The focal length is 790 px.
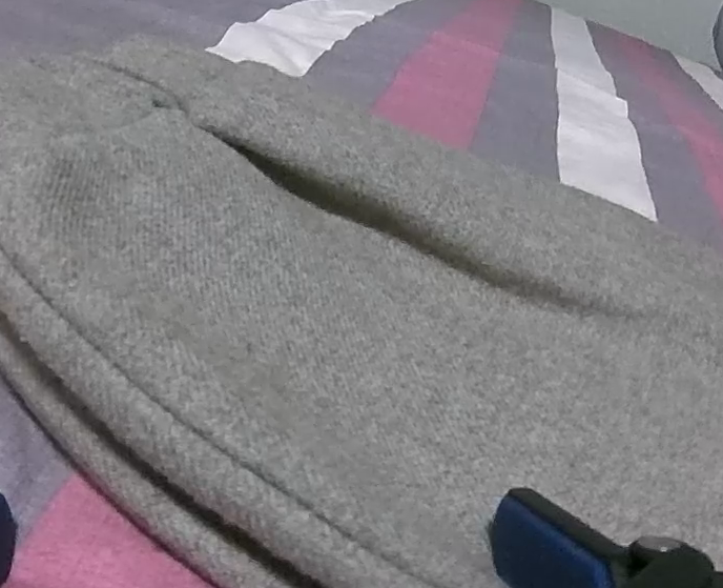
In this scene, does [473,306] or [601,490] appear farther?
[473,306]

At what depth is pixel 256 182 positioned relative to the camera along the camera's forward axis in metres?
0.210

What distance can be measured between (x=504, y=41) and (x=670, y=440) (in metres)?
0.565

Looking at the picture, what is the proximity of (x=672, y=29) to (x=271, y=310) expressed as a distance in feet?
5.628

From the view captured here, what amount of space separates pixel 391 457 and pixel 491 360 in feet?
0.174

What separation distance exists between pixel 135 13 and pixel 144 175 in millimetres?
309

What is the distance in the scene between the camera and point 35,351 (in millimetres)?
143

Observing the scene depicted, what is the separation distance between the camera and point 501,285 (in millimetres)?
233

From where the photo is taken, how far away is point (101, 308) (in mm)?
140

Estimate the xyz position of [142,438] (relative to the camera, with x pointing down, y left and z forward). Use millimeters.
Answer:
(26, 39, 134)

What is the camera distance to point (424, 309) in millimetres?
213

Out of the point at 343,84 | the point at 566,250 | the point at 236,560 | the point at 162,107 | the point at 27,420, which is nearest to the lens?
the point at 236,560

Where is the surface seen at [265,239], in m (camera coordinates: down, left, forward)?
(-0.014, 0.024, 0.197)

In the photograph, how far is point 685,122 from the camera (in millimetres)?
631

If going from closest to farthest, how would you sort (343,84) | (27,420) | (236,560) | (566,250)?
(236,560) → (27,420) → (566,250) → (343,84)

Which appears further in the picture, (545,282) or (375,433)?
(545,282)

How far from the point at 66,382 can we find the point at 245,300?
5.1cm

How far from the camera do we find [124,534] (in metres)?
0.136

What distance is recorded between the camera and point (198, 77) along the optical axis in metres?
0.241

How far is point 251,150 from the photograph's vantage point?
0.218 m

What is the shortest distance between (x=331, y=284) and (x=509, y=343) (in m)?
0.053

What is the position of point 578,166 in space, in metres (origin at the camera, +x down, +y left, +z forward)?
(-0.070, -0.121, 0.419)

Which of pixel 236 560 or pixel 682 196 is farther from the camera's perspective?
pixel 682 196
